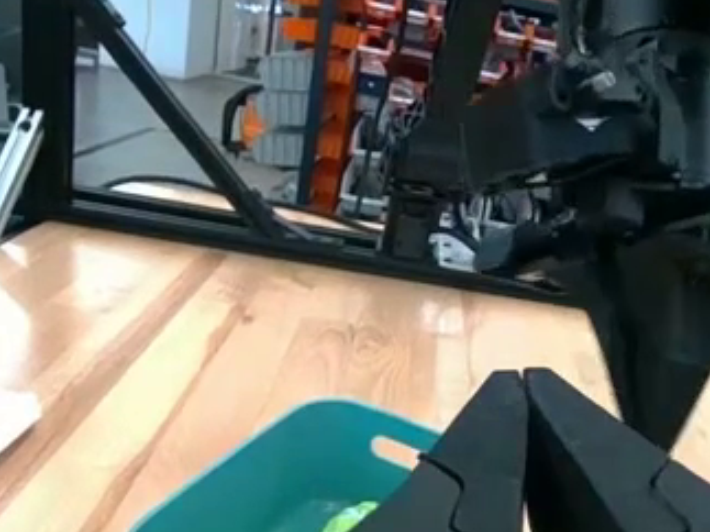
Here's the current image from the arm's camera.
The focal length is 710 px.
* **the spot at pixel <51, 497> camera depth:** 0.365 m.
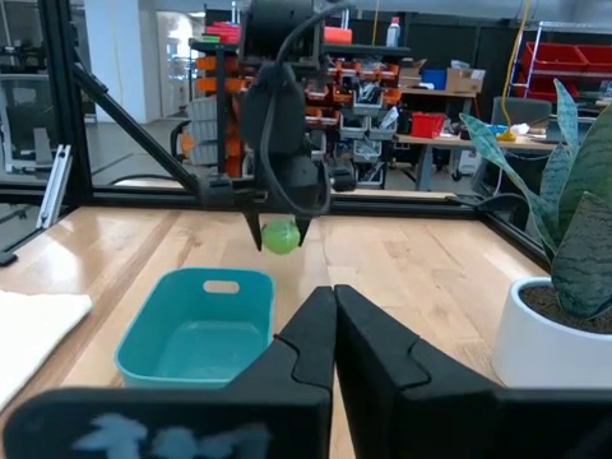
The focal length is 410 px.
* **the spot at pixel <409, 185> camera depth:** 3.196 m.
